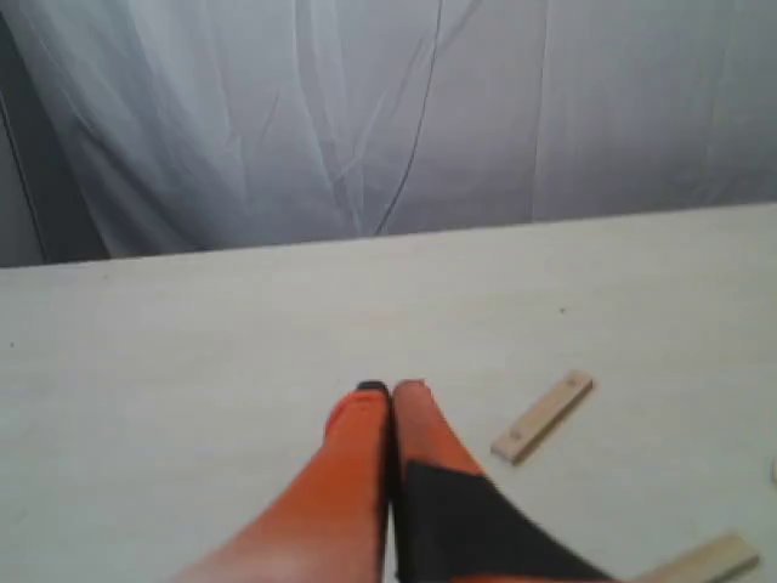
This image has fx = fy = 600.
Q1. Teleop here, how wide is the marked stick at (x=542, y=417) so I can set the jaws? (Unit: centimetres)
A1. 2.2 cm.

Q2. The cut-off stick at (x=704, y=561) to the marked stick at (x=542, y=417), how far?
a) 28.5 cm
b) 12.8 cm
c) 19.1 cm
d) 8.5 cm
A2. b

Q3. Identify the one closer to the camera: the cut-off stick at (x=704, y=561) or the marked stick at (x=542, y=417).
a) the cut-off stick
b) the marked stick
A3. a

